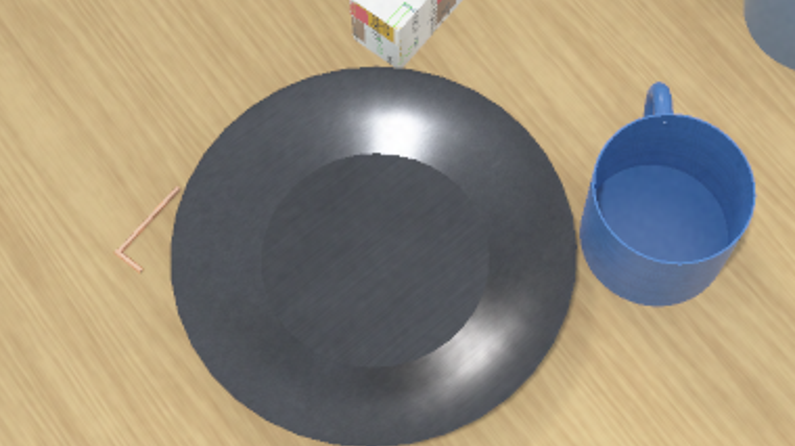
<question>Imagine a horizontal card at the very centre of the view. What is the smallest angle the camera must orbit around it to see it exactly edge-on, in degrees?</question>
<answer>68</answer>
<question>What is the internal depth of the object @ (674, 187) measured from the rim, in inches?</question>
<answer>2.4</answer>
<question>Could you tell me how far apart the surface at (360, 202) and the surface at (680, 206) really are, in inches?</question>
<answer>6.9</answer>
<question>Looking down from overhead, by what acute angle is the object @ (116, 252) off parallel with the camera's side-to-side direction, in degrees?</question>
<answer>51</answer>
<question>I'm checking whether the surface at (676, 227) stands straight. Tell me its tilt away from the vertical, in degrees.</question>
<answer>90</answer>
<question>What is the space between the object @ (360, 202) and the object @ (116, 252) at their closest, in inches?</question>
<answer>0.7</answer>
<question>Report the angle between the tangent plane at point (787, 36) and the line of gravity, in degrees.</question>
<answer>1</answer>
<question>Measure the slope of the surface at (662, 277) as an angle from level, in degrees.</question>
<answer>89</answer>
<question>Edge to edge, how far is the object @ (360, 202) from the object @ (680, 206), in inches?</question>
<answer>0.2</answer>
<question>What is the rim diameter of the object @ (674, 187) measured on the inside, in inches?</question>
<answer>3.2</answer>
